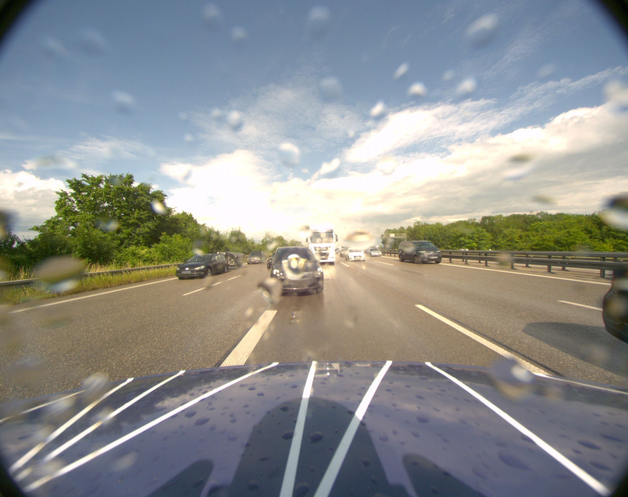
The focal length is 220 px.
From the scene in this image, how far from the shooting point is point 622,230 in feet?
140

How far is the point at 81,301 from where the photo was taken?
26.5 feet

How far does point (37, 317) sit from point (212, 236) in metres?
23.7

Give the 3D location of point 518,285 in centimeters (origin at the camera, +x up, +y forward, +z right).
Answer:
(-131, 844, 777)

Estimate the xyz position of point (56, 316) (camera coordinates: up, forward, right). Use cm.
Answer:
(-184, 620, -726)

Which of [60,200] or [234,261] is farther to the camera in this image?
[60,200]

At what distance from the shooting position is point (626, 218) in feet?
141

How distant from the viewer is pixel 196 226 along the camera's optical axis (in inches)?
1388

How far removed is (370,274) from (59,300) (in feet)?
45.3

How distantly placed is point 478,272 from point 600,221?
202 ft

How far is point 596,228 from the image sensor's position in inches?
1824

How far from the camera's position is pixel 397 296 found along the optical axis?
7.16 meters

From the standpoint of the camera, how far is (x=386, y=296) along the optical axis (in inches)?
287

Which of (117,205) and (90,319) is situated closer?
(90,319)

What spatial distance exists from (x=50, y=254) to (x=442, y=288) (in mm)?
19917

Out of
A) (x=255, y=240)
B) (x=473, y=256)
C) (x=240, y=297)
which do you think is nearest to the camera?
(x=240, y=297)

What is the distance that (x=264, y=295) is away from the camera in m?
8.11

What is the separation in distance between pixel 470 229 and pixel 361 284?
67849 mm

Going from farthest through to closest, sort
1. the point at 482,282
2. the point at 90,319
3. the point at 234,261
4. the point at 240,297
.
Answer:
the point at 234,261 → the point at 482,282 → the point at 240,297 → the point at 90,319

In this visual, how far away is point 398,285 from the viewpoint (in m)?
8.99

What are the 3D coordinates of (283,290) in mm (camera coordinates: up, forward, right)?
(-1214, 6781, -989)

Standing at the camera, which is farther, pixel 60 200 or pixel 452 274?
pixel 60 200

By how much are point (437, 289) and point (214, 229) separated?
31356 millimetres
